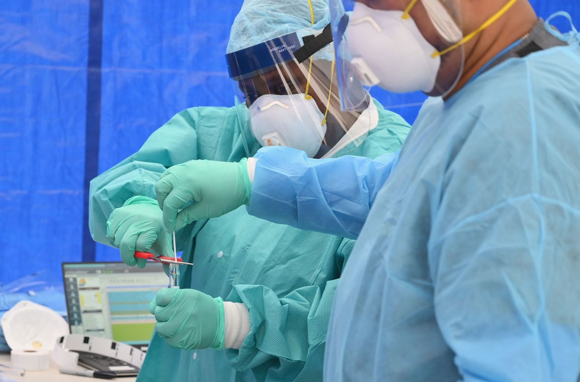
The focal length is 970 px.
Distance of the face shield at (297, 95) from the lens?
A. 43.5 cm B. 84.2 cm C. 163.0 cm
C. 163.0 cm
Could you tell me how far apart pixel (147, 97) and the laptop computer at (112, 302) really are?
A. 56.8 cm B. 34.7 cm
A. 56.8 cm
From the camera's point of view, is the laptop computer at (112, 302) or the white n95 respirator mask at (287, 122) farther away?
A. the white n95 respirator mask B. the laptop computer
B. the laptop computer
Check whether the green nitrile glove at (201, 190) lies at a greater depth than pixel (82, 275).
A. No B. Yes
A. No
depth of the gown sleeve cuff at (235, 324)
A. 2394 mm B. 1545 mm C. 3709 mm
B. 1545 mm
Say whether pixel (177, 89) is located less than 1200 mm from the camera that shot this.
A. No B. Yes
A. No
